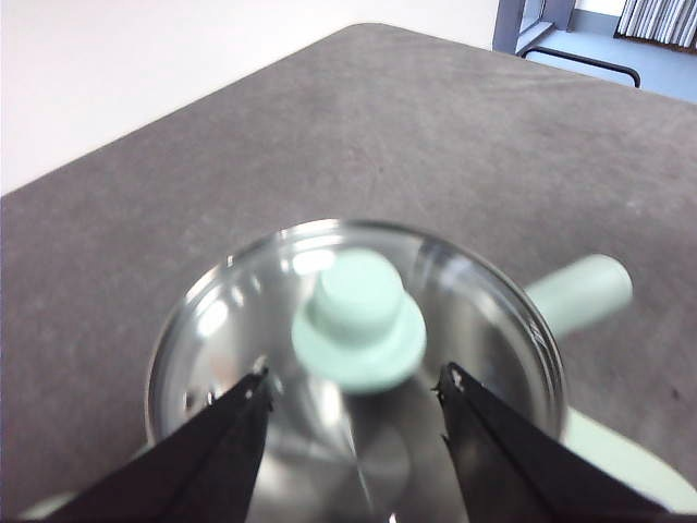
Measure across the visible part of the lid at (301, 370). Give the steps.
Actual size ≈ 15.7 cm
Endpoints: (150, 370), (561, 372)
Size in the image = √((561 − 150)² + (372 − 370)²) = 411 px
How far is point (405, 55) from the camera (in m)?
0.762
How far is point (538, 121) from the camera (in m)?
0.617
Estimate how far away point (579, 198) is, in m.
0.506
